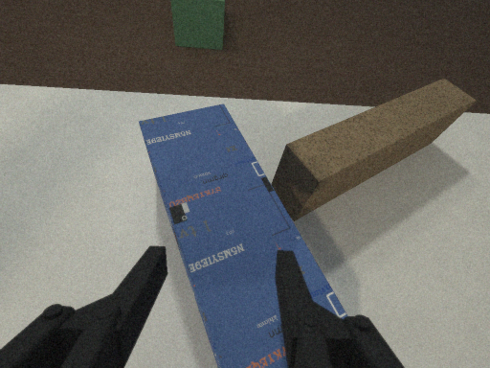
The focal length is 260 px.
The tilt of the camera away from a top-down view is 34 deg.
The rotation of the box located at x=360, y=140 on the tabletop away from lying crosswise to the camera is 32 deg.
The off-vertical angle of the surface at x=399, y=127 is 90 deg.
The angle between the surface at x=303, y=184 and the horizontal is 90 deg.
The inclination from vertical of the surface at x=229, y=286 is 90 deg.
